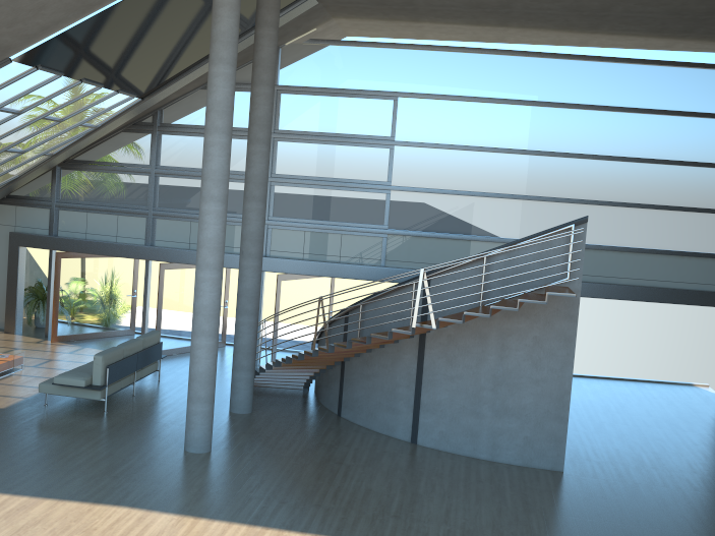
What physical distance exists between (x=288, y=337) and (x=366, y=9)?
21.9 feet

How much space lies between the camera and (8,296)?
777 inches

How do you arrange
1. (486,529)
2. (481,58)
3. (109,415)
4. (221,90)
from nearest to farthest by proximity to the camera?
(486,529), (221,90), (109,415), (481,58)

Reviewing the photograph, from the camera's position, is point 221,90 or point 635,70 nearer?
point 221,90

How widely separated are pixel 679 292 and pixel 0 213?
48.1 ft

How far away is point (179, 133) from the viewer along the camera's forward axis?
1863 cm

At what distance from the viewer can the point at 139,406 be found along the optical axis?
47.8 ft

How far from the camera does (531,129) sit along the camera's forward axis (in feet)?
59.3

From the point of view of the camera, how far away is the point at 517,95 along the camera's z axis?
1805 centimetres

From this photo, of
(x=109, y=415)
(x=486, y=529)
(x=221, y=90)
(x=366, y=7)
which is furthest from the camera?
(x=366, y=7)

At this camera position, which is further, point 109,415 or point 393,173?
point 393,173

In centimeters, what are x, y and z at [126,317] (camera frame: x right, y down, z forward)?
(-538, 116, 2074)

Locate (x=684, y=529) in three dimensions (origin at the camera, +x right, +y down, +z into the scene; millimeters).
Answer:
(3915, 3132, 11152)

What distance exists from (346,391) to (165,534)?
5782 mm

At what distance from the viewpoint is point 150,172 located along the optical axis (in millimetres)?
18782

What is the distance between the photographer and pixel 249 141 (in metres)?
14.3

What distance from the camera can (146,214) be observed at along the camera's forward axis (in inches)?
742

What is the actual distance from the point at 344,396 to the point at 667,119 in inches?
344

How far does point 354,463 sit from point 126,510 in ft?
11.8

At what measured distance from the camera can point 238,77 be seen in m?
18.3

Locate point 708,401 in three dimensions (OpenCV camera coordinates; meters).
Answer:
(7.13, 2.71, 18.93)

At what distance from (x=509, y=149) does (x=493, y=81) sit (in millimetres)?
1364

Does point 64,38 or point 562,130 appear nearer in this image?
point 64,38
